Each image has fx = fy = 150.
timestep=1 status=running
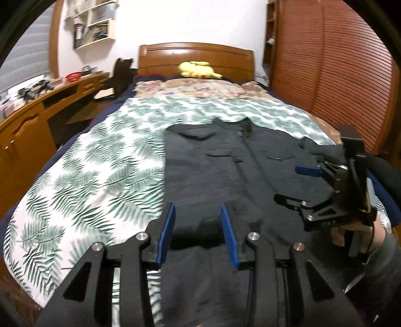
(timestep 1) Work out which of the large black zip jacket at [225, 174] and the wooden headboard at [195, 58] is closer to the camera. large black zip jacket
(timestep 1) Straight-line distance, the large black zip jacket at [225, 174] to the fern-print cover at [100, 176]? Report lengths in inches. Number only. 12.6
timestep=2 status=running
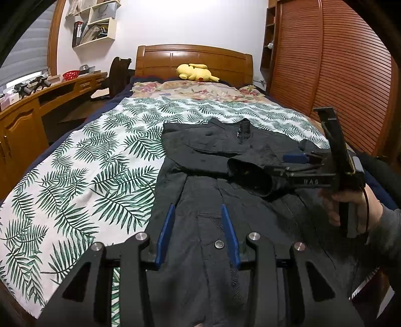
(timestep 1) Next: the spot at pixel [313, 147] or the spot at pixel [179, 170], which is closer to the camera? spot at pixel [179, 170]
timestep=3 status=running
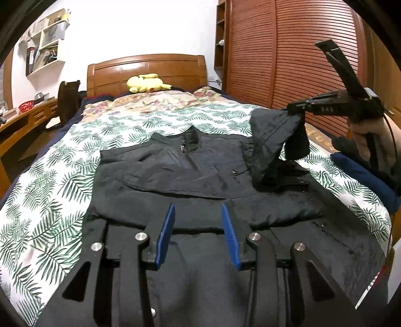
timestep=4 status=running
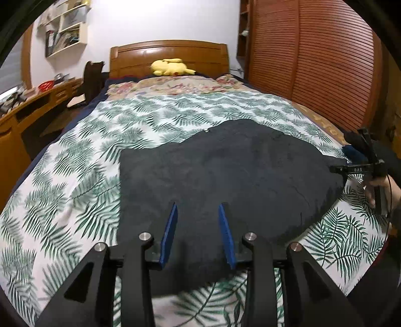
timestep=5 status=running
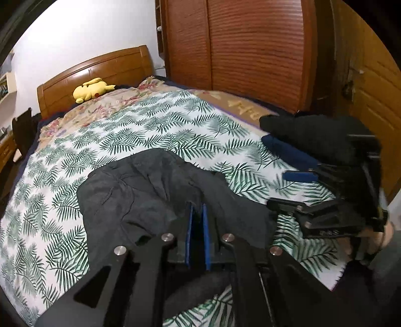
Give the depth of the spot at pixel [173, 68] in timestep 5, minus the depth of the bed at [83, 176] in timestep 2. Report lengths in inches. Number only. 40.6
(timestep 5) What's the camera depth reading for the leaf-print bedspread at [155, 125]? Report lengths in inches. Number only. 23.8
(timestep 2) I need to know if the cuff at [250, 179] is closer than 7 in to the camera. nope
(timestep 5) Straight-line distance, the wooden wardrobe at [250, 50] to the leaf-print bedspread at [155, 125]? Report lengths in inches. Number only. 24.8
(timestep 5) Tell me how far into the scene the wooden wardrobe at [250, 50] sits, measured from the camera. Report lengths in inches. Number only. 23.9
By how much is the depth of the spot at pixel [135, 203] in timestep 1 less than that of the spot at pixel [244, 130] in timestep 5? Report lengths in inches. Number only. 8.3
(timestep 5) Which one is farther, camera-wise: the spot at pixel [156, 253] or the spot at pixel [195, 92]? spot at pixel [195, 92]
